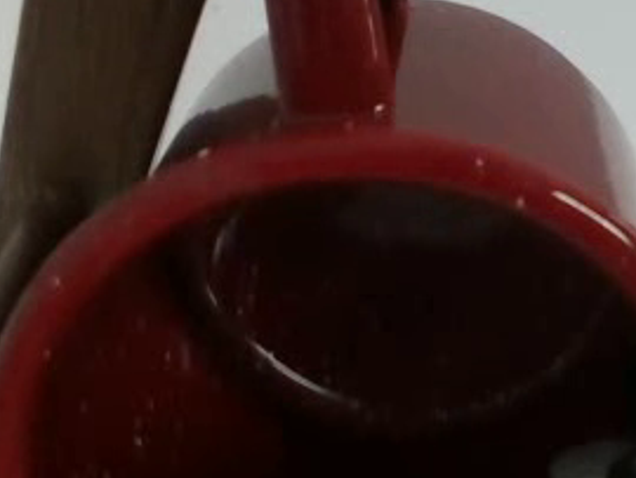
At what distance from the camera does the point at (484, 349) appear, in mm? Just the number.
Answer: 244
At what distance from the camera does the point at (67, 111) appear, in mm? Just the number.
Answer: 191
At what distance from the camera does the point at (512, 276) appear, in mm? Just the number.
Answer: 240
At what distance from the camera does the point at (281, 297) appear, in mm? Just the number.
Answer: 243
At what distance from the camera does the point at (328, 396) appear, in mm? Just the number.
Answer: 247
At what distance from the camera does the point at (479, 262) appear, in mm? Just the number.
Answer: 240
